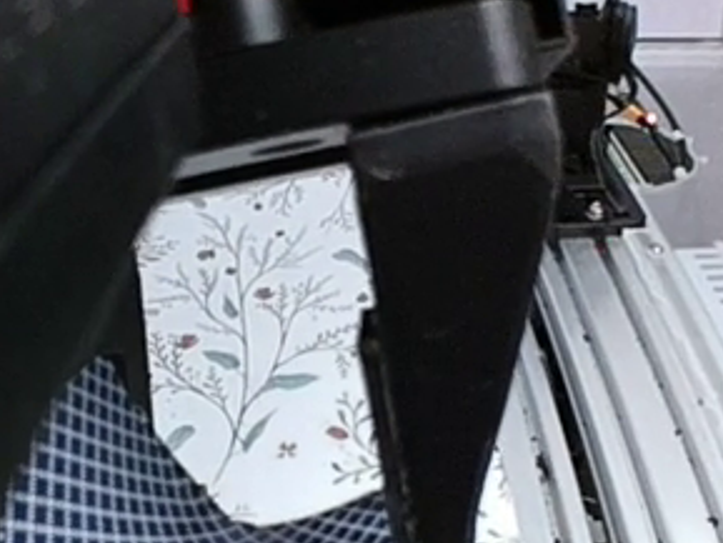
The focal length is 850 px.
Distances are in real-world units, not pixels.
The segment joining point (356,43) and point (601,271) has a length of 44 centimetres.
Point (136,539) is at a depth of 9 centimetres.
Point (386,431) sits 9 centimetres from the camera.
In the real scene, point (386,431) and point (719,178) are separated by 56 centimetres, point to point.
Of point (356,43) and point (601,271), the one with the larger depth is point (601,271).
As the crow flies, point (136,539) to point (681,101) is 67 centimetres.
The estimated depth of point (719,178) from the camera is 58 centimetres.
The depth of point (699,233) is 52 centimetres.
